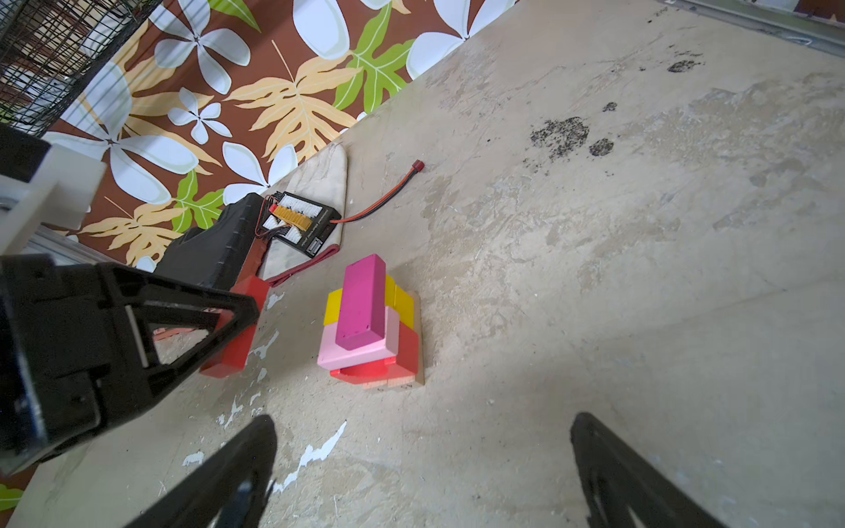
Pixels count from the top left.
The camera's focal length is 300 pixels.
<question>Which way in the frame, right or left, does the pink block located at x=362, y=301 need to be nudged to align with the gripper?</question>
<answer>right</answer>
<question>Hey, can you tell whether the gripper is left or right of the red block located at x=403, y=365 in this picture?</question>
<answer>right</answer>
